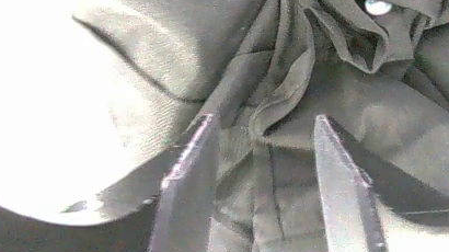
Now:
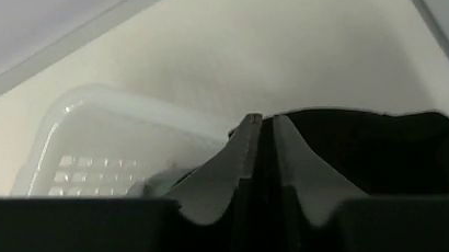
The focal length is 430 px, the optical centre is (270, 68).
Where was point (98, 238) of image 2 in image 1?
on the gripper
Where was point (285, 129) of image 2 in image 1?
on the gripper
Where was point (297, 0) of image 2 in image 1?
out of view
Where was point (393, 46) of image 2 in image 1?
out of view
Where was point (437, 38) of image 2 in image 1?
out of view
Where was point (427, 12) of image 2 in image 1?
out of view
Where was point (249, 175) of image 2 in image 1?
on the gripper
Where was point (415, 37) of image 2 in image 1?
out of view
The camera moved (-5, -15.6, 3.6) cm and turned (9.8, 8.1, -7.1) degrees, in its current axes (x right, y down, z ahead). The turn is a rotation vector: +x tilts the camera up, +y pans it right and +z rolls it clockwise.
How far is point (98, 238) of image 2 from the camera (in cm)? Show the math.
In image 1: it moves with the camera, so can't triangulate
Estimated depth ≈ 3.2 cm
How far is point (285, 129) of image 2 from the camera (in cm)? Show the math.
In image 1: it moves with the camera, so can't triangulate
Estimated depth ≈ 12.6 cm
